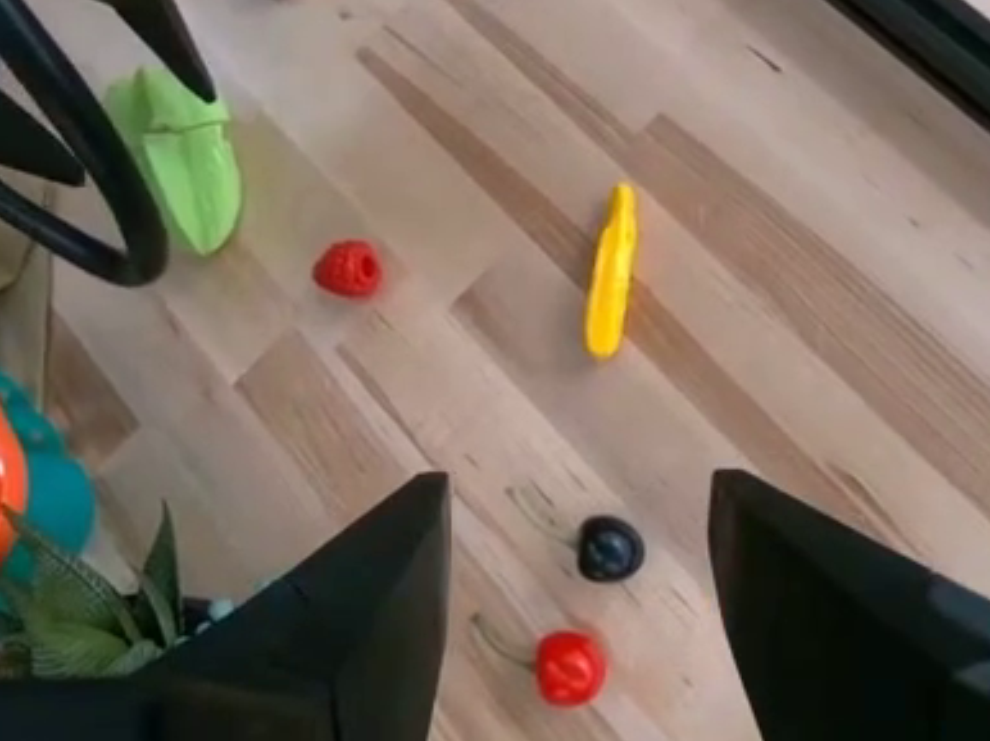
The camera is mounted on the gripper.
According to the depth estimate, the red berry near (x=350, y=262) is 32.6cm from the camera.
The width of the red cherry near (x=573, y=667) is 2.6cm.
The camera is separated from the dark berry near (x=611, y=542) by 28.9cm.
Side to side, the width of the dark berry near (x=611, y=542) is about 2.2cm.
